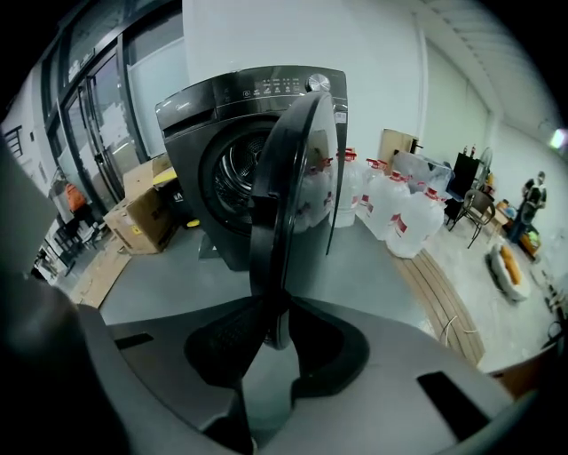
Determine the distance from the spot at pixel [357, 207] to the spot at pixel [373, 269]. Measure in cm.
62.6

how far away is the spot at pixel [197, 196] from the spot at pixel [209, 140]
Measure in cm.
20.0

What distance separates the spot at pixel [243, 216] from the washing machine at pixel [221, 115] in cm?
35.5

